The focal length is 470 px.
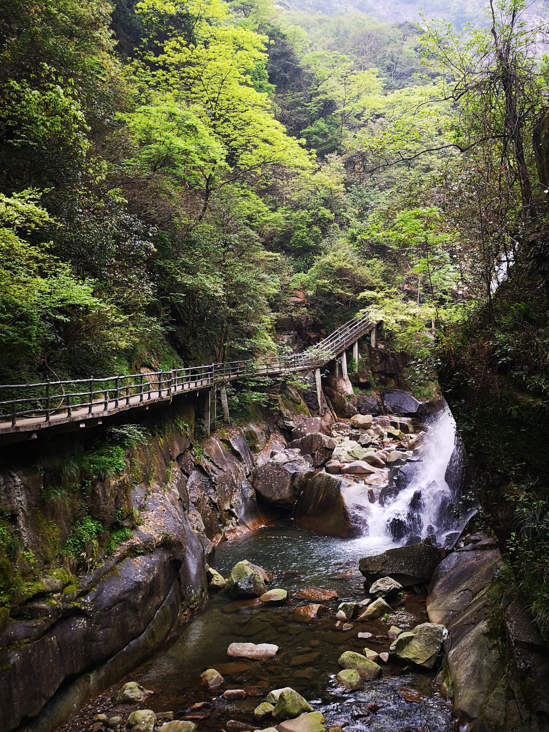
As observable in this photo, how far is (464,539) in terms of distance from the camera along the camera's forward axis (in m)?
10.6

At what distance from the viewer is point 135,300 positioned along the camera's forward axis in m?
12.6

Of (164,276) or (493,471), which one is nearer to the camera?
(493,471)

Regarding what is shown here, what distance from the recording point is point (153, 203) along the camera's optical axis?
15.9 m

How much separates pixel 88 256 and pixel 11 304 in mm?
3172

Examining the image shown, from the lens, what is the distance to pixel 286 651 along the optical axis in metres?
8.67

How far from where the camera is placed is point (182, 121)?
15569 millimetres

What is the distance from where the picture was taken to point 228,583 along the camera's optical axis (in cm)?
1127

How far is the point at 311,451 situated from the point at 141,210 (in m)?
10.9

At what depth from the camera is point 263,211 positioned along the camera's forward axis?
80.5 feet

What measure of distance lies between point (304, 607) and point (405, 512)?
206 inches

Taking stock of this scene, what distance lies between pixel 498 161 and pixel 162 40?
24238 millimetres

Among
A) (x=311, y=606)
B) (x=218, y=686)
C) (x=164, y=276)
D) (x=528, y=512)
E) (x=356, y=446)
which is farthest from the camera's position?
(x=356, y=446)

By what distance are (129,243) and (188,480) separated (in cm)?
697

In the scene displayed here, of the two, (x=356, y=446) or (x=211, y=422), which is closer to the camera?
(x=211, y=422)

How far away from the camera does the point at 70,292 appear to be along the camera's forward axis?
8.20 m

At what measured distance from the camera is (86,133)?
42.0ft

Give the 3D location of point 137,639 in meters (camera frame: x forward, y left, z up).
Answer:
(8.46, 2.35, -4.70)

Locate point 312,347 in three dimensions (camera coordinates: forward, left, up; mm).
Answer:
(24220, -1955, 959)

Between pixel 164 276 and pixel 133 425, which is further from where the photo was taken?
pixel 164 276

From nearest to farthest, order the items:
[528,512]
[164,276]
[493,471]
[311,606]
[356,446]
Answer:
[528,512] < [493,471] < [311,606] < [164,276] < [356,446]

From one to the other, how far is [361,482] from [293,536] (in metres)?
3.55

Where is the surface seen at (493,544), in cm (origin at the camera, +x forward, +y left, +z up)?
(913, -424, -345)
